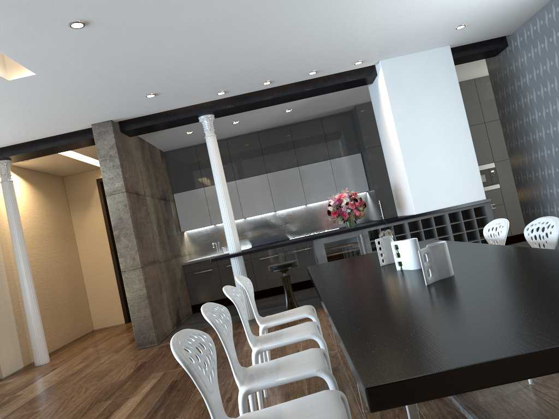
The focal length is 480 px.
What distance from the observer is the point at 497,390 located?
2.67m

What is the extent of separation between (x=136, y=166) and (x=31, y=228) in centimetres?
222

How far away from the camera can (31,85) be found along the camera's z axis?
4693mm

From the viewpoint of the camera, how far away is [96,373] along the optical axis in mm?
5364

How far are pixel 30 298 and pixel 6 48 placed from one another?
4.02 m

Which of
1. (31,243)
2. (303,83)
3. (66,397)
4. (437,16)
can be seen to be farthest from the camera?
(31,243)

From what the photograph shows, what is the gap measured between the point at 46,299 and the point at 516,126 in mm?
7584

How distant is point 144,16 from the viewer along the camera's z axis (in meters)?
3.82

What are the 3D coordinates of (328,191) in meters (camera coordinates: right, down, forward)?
(0.90, -0.34, 8.95)

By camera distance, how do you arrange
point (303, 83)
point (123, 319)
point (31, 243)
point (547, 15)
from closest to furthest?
point (547, 15), point (303, 83), point (31, 243), point (123, 319)

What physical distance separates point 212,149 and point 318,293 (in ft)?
14.1

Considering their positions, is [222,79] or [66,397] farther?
[222,79]

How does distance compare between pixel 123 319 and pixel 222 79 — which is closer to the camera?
pixel 222 79

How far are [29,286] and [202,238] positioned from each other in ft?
10.9

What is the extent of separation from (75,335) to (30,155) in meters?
3.35

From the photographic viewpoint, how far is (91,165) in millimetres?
8845

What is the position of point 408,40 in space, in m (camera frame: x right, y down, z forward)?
(1.54, -2.02, 5.78)

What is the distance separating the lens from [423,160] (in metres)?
6.27

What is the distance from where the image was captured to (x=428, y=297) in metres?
1.94

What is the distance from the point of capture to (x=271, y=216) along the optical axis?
9.32m

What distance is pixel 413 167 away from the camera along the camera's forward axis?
626 centimetres

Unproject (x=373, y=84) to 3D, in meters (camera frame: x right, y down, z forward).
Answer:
(1.35, -1.79, 6.93)

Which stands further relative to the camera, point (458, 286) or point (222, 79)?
point (222, 79)
